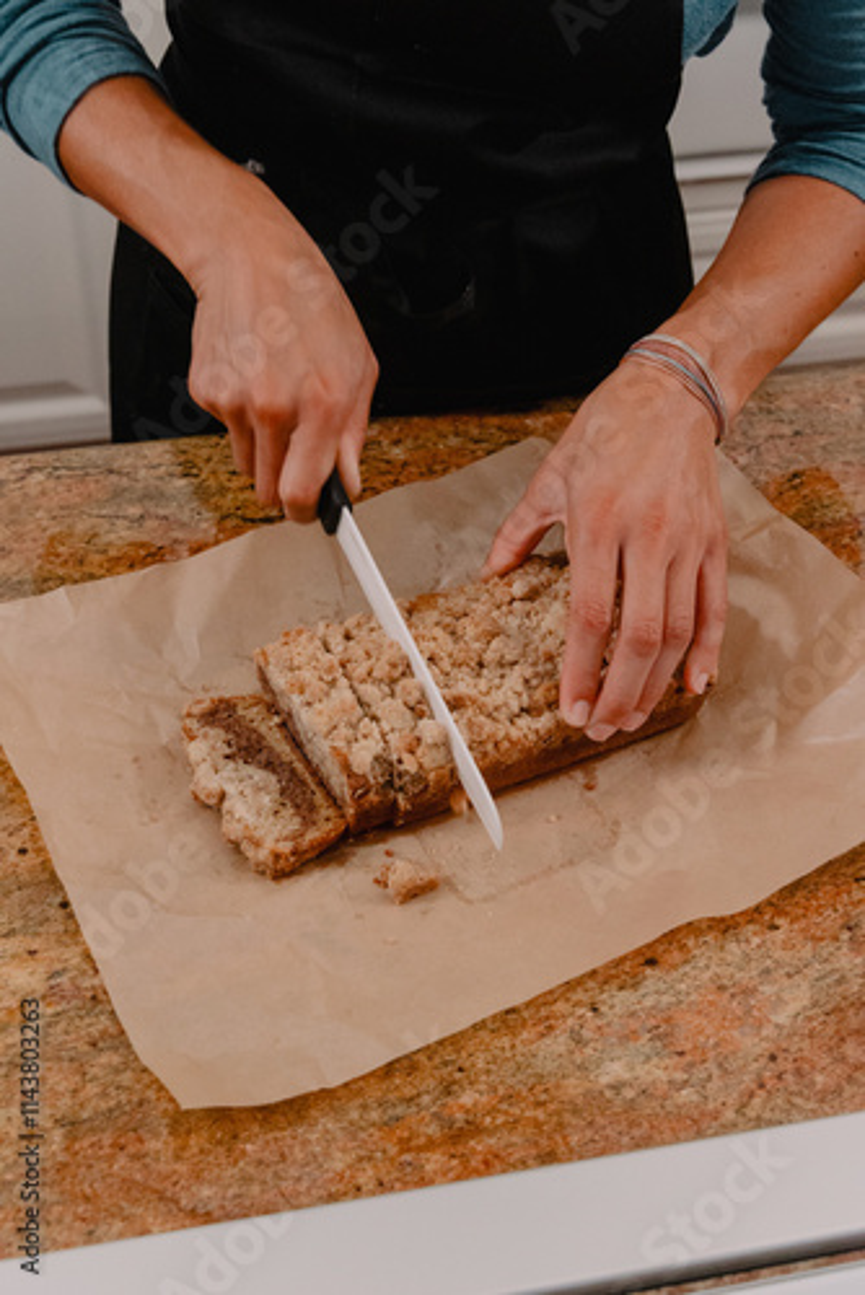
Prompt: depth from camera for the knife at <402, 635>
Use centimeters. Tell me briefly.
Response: Close to 91.1 centimeters.

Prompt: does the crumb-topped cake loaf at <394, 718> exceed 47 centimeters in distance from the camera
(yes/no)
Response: Yes

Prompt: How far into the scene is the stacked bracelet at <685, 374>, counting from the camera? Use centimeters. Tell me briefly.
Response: 94.0 centimeters, roughly.

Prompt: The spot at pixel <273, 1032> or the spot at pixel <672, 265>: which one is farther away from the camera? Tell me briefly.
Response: The spot at pixel <672, 265> is the farther one.

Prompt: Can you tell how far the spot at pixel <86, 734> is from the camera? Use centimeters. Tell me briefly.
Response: 93.3 centimeters from the camera.

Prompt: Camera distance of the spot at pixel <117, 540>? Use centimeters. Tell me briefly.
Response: About 103.2 centimeters from the camera.

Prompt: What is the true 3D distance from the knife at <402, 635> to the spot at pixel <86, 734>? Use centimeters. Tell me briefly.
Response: It comes to 15.8 centimeters.

